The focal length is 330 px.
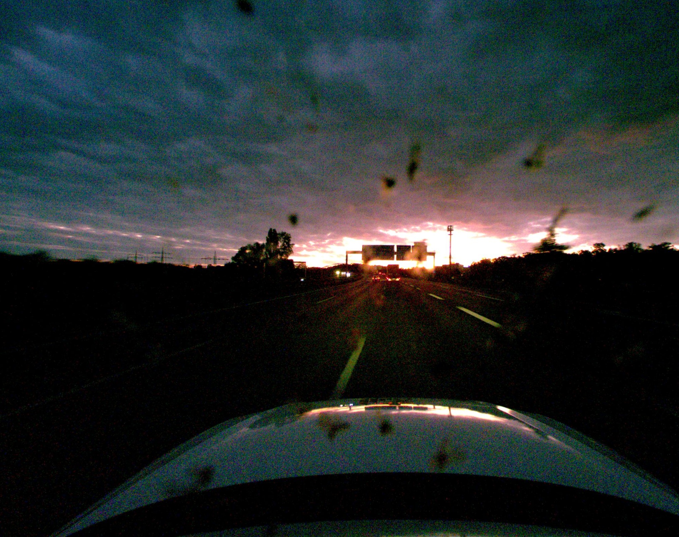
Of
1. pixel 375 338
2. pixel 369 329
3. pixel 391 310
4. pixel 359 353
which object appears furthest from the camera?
pixel 391 310

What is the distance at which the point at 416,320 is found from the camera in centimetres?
1076

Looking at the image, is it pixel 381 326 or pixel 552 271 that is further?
pixel 552 271

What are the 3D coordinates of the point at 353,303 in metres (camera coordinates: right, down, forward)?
(0.87, 1.97, 18.44)

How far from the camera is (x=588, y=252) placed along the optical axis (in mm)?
31207

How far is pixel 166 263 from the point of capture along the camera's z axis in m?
61.0

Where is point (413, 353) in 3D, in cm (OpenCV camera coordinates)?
(145, 163, 620)

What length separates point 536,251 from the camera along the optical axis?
108 feet

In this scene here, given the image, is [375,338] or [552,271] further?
[552,271]

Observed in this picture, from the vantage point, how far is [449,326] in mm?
9364

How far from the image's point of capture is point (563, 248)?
3124 centimetres

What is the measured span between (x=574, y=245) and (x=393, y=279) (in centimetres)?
4121

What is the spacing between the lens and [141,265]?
190ft

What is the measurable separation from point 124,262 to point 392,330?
57.2m

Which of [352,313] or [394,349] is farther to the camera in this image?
[352,313]

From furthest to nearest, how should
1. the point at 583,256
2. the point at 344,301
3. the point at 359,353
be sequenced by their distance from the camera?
1. the point at 583,256
2. the point at 344,301
3. the point at 359,353

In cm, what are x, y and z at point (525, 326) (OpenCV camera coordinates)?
(540, 166, 884)

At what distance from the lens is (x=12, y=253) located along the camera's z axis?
40.0 metres

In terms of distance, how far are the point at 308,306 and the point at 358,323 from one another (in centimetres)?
712

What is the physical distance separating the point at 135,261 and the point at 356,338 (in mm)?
60593

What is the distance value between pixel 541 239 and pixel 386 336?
32.2 meters

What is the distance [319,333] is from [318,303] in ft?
34.5

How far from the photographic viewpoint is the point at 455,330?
860 centimetres
